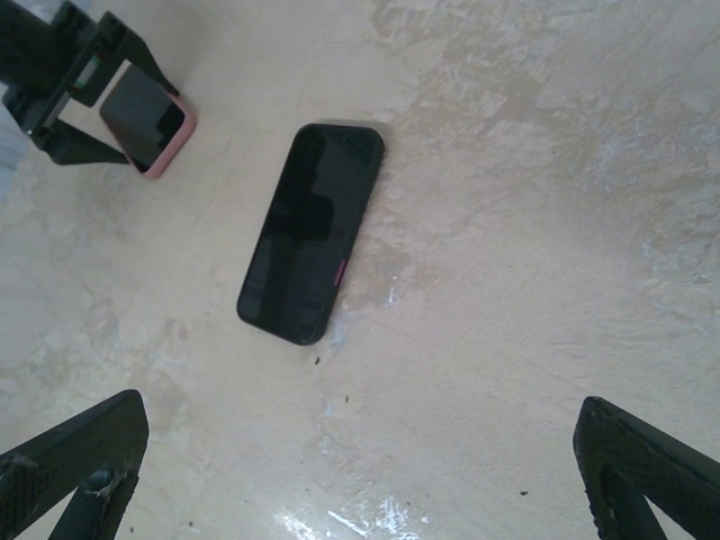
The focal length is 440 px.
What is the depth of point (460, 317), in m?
0.246
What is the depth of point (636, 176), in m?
0.222
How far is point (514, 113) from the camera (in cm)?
26.1
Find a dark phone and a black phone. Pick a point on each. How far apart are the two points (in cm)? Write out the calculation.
Dark phone: pixel (141, 115), depth ≈ 43.4 cm
Black phone: pixel (313, 219), depth ≈ 30.1 cm
Difference across the image ≈ 21.8 cm
Depth difference = 43.4 − 30.1 = 13.3 cm
Distance = √(difference across the image² + depth difference²) = √(21.8² + 13.3²) = 25.5 cm
